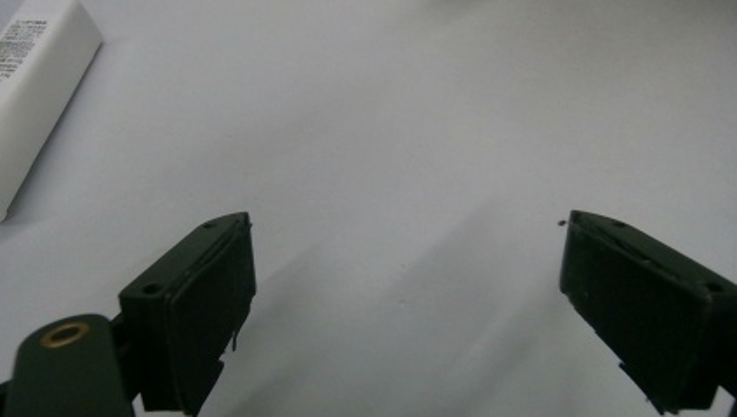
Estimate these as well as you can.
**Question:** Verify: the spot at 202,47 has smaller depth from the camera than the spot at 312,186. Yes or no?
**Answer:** No

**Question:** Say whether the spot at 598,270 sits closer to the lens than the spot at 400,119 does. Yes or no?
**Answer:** Yes

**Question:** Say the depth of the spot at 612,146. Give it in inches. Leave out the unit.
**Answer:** 5.7

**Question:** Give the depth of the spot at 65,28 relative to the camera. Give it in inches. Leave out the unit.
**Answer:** 5.5

